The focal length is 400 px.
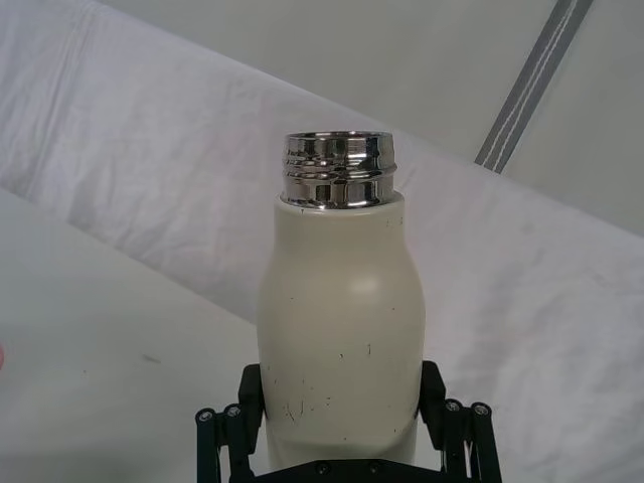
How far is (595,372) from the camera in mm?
497

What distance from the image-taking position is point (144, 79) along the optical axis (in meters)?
0.58

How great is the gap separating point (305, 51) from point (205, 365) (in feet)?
2.10

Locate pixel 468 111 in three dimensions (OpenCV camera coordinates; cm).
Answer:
(25.8, -24.7, 71.3)

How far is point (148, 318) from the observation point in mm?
431

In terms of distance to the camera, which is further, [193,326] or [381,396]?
[193,326]

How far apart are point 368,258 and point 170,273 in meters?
0.54

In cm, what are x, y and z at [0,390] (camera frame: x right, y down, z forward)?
(-22.5, 9.9, 27.2)

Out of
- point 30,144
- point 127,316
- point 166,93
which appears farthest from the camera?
point 30,144

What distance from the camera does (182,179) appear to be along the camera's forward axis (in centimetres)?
58.8

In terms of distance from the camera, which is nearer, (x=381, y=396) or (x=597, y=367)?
(x=381, y=396)

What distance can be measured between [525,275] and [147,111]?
0.58 meters

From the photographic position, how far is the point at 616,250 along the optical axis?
0.48 m

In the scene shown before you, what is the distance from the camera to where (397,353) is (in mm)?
142

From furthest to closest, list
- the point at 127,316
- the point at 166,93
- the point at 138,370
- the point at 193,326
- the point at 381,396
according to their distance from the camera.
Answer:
the point at 166,93, the point at 193,326, the point at 127,316, the point at 138,370, the point at 381,396

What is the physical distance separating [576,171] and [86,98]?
2.680 feet

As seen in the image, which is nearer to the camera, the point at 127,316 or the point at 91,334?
the point at 91,334

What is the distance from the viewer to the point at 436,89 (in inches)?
28.53

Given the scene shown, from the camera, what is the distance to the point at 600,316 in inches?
19.28

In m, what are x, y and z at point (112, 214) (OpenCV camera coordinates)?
(-0.337, -0.052, 0.621)

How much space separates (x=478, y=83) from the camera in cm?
70.5

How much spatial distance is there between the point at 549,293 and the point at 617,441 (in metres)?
0.21

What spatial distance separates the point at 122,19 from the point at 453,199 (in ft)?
1.79
